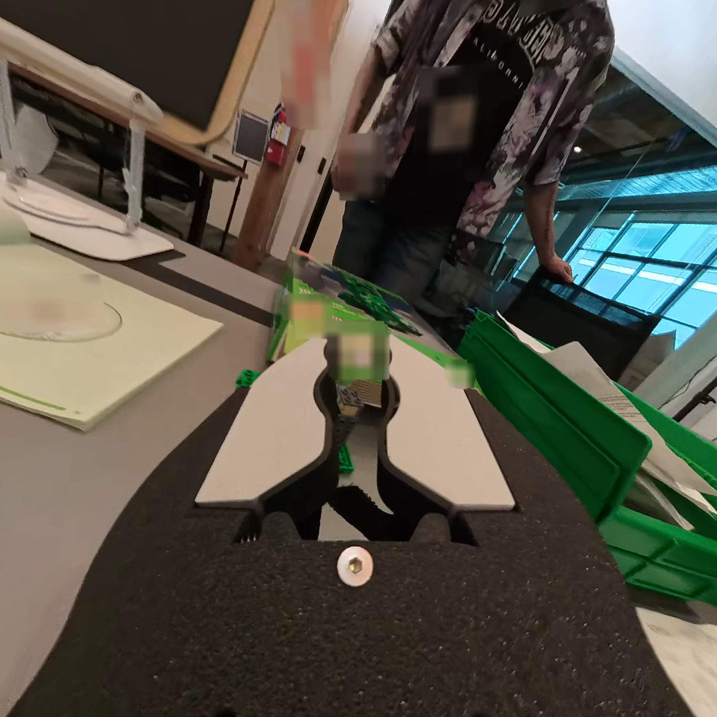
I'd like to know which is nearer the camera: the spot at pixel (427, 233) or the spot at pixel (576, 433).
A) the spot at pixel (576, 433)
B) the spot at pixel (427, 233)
A

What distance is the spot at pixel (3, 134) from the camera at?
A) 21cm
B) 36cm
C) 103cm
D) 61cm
B

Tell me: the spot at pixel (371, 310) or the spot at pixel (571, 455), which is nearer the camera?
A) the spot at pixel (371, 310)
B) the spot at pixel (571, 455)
B

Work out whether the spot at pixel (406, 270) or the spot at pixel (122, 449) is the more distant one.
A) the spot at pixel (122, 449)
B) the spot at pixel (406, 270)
B

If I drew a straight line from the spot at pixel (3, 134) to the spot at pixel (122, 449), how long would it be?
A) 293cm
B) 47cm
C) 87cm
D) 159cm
B

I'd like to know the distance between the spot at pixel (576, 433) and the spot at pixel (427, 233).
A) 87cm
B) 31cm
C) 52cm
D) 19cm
A

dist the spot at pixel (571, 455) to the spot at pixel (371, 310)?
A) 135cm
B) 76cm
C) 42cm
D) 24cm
D

